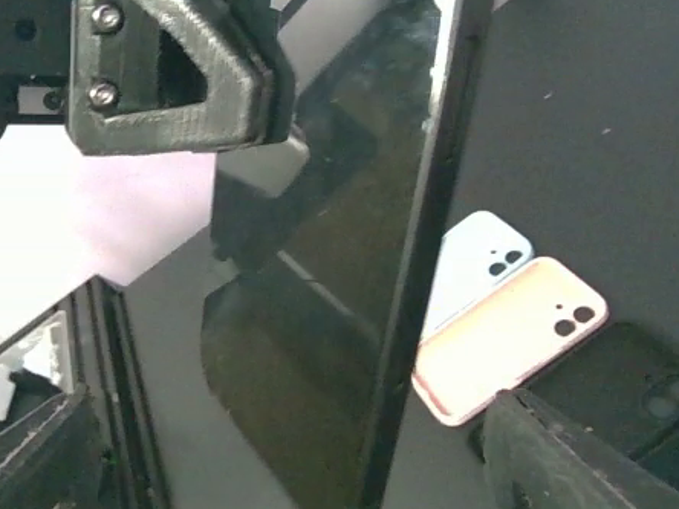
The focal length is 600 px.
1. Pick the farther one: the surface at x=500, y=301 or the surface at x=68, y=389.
the surface at x=68, y=389
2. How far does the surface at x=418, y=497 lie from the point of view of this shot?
448 millimeters
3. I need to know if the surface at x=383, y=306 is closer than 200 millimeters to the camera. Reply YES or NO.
YES
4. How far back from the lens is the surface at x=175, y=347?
658 millimeters
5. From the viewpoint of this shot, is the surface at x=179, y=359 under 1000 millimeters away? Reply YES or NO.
YES
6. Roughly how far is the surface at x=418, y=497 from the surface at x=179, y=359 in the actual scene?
307 millimeters
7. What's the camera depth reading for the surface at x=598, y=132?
577 millimeters
